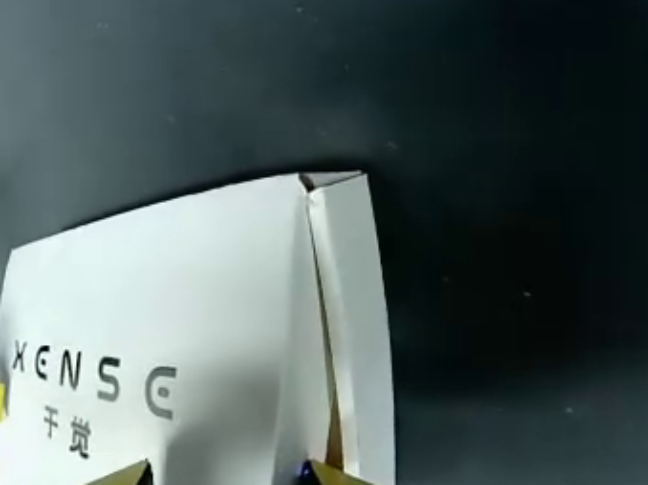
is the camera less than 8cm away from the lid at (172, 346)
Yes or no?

no

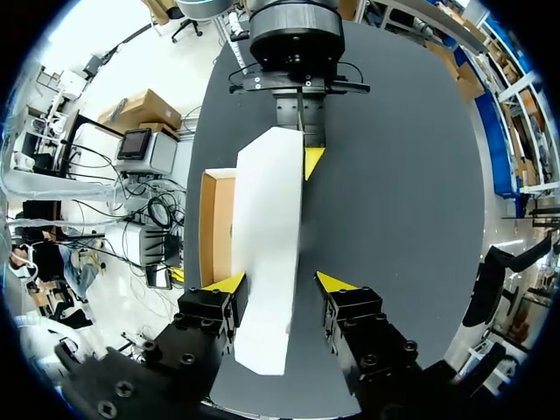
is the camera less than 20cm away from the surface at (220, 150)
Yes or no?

no

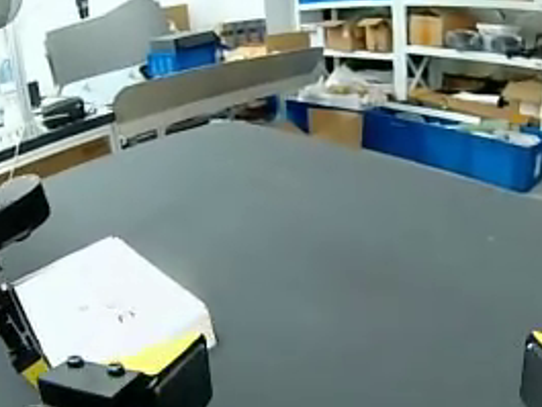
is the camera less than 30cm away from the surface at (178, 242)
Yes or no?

no

